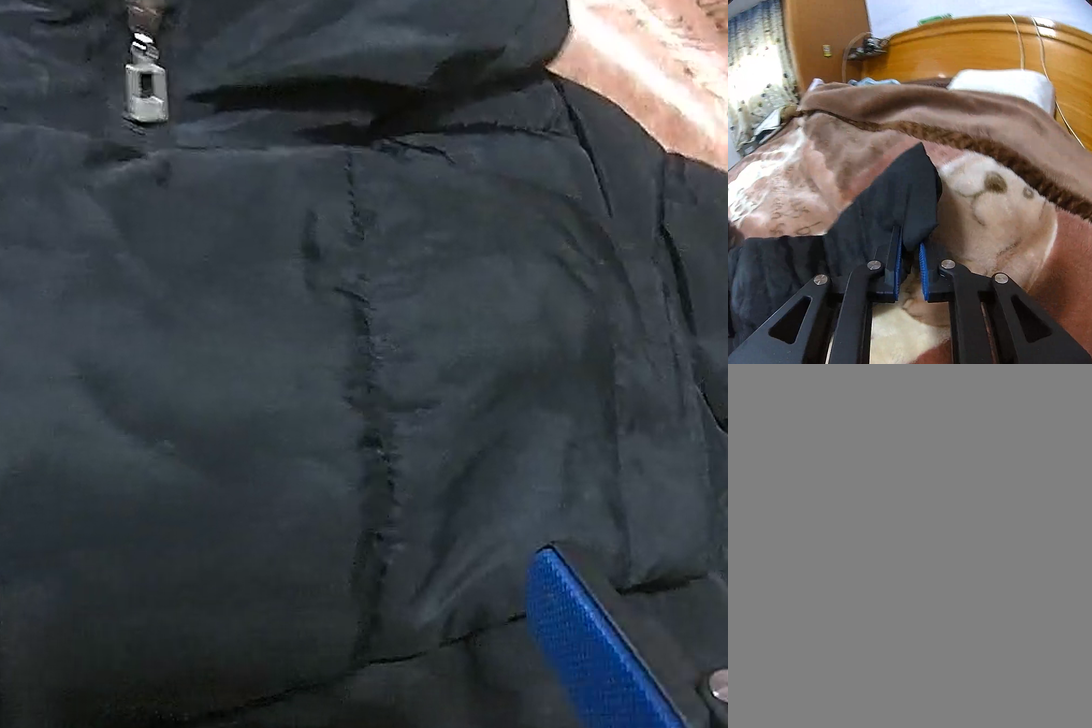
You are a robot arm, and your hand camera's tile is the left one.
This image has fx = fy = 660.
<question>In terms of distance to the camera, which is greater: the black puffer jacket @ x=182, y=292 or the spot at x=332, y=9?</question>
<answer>the spot at x=332, y=9</answer>
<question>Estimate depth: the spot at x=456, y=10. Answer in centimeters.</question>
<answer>approximately 21.1 centimeters</answer>
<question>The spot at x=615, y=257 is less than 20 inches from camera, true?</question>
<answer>yes</answer>
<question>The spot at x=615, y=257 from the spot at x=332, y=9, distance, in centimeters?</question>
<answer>approximately 12.9 centimeters</answer>
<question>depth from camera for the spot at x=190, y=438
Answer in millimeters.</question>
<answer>approximately 128 millimeters</answer>
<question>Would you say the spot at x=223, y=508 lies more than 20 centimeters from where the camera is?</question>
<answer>no</answer>
